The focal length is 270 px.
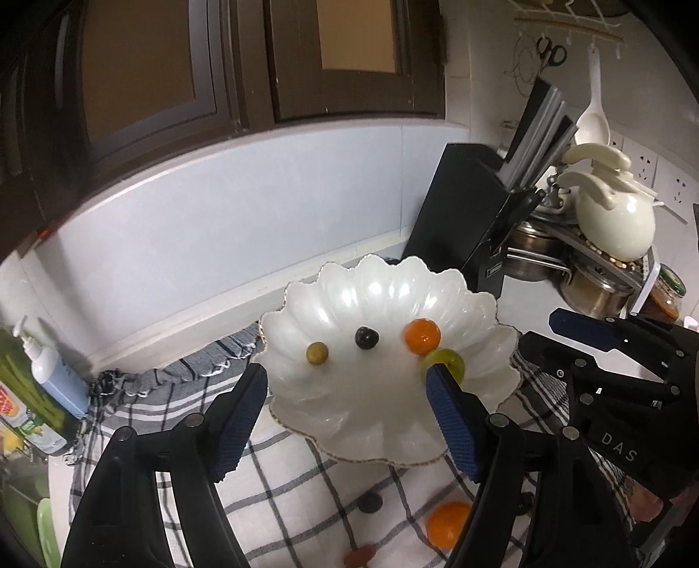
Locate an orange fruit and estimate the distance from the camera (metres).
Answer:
(422, 335), 0.304 metres

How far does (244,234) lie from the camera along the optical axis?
0.33 meters

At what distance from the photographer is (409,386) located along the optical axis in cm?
28.8

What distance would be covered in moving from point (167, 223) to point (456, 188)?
1.172 ft

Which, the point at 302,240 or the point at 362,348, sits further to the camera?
the point at 302,240

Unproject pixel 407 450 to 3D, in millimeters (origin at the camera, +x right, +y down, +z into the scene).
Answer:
(53, 133, 202)

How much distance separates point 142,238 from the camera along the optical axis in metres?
0.25

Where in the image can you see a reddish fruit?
(359, 556)

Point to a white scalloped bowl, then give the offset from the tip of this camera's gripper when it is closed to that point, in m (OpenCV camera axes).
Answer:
(385, 393), offset (0.043, 0.073, 0.154)

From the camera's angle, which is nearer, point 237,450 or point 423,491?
point 237,450

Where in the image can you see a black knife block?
(472,219)

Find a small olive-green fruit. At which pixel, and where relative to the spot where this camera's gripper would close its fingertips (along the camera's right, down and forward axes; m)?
[317, 353], offset (-0.034, 0.031, 0.180)

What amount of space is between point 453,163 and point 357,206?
164 millimetres

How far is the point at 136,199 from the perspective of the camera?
8.79 inches

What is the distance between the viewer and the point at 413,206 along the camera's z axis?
1.499ft

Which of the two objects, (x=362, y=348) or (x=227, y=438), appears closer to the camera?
(x=227, y=438)

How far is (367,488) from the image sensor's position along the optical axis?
8.17 inches

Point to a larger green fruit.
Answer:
[446, 361]

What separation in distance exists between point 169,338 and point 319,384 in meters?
0.23

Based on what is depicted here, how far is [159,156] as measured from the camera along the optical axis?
0.28 m

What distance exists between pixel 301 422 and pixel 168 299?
0.25 meters

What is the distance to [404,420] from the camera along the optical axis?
25.4 cm

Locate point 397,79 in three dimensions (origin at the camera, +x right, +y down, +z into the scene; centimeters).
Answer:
(9.1, -38.9, 35.8)
